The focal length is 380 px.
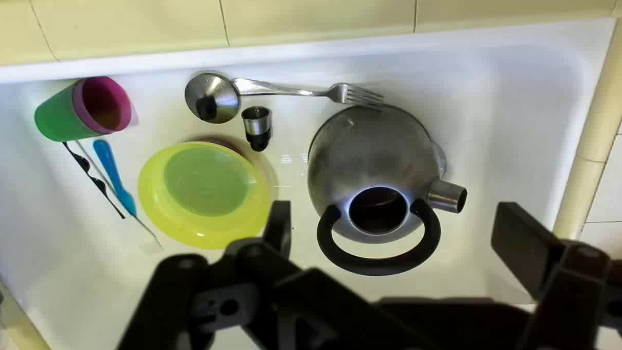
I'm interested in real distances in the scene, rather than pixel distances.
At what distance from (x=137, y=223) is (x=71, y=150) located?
0.138 meters

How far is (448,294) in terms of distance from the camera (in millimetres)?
581

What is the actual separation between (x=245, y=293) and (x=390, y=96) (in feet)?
1.230

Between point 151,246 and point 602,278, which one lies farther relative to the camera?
point 151,246

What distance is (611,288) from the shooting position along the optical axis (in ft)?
0.347

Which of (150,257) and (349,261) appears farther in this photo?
(150,257)

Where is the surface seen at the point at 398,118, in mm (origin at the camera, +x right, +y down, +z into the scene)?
(105, -67, 451)

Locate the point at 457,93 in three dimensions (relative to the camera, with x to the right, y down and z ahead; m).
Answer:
(0.171, -0.095, 0.437)

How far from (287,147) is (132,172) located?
21.5 centimetres

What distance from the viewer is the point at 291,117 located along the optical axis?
0.468m

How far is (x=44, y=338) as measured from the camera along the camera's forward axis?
0.541m

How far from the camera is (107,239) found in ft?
1.925

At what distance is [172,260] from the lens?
0.356 feet

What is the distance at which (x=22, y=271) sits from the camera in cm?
49.0

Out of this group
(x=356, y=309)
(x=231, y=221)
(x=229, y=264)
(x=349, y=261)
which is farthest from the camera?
(x=231, y=221)

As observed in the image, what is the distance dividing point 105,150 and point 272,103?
0.754 feet

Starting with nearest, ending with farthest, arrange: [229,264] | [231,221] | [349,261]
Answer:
[229,264], [349,261], [231,221]

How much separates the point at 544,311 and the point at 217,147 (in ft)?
1.420

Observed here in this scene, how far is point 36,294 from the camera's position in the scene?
20.15 inches

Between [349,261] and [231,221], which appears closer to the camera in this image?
[349,261]

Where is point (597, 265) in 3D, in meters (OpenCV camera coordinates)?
(0.083, 0.026, 0.108)

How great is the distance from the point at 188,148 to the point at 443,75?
0.322m

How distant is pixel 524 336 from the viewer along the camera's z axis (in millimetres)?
74
